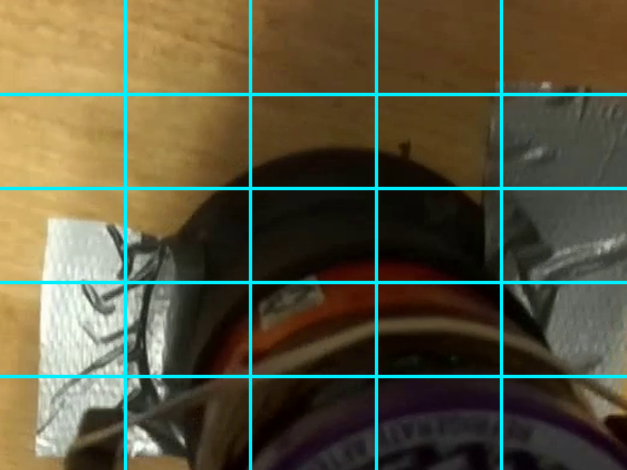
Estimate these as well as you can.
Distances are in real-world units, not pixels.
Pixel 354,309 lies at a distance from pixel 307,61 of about 102 millimetres.
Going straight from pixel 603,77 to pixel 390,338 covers 137 millimetres.
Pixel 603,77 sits 249 millimetres from the camera.
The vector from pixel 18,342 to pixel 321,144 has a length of 102 millimetres.
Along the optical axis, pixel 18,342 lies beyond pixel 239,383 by 91 millimetres.
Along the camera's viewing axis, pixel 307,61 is 240 millimetres out.
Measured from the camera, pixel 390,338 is 141 millimetres away.
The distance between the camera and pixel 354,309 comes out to 156 millimetres.
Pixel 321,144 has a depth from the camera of 244 millimetres.
